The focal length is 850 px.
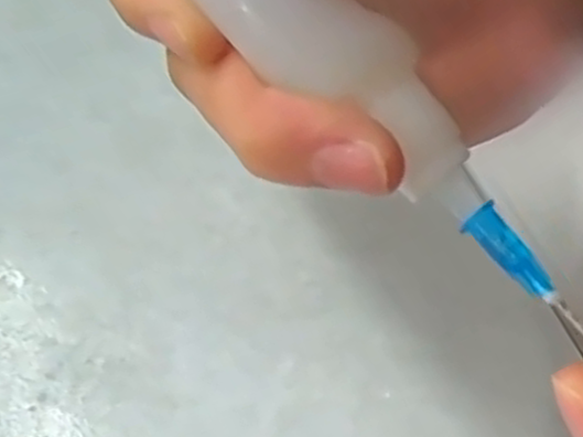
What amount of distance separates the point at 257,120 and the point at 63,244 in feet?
0.377

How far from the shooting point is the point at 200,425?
0.209 meters

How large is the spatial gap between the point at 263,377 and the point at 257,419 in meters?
0.010

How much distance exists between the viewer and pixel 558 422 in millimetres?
198

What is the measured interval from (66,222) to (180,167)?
0.033 metres

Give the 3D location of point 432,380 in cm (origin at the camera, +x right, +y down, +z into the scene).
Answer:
(3.5, 4.0, 20.7)

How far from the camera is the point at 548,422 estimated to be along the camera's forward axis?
0.652 ft

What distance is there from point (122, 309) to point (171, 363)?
20mm

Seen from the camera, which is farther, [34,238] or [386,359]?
[34,238]

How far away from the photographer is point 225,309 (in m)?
0.221

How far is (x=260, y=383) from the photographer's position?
212mm

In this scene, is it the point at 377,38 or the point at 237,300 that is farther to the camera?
the point at 237,300

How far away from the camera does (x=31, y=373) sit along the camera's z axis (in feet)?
0.710

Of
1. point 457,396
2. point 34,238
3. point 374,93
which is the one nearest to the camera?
point 374,93

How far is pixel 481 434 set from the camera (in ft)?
0.659

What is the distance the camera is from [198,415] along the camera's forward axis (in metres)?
0.210

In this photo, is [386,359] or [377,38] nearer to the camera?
[377,38]

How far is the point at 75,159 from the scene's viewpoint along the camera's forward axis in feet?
0.785

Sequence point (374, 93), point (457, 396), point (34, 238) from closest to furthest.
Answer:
1. point (374, 93)
2. point (457, 396)
3. point (34, 238)

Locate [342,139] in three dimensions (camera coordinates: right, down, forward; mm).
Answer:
(8, -12, 127)

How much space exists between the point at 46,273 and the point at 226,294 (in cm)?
4.7

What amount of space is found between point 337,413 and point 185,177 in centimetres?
7.8

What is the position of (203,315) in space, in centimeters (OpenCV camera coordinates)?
(-2.2, 2.5, 22.1)
